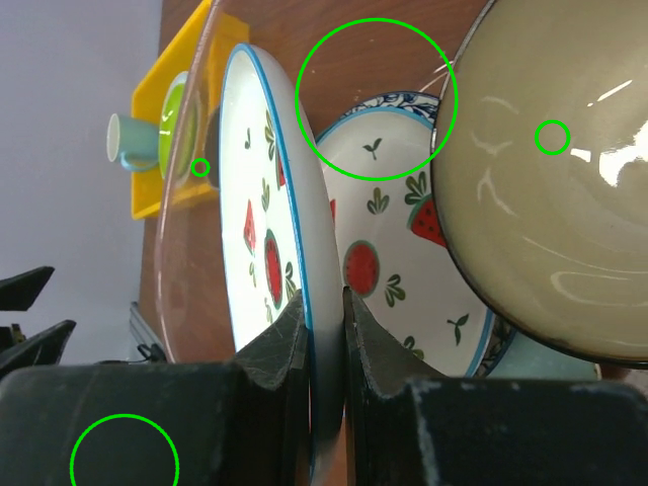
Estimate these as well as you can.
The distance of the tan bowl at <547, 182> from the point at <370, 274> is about 0.135 m.
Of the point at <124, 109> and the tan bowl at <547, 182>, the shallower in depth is the tan bowl at <547, 182>.
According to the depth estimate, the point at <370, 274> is 0.272 m from the camera.
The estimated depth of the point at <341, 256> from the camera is 0.298 m.
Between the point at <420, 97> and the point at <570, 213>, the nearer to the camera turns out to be the point at <570, 213>.
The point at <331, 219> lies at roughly 0.112 m from the camera.
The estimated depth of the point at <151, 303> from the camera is 0.856 m.
